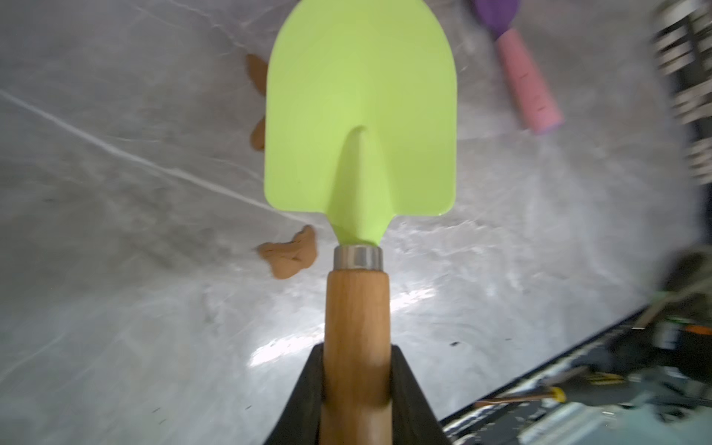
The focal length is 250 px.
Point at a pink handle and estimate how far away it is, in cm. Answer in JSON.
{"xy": [537, 105], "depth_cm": 23.7}
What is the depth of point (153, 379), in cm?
18.0
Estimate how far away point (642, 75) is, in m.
0.327
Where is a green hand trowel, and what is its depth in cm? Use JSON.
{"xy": [362, 133], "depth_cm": 9.4}
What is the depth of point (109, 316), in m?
0.173
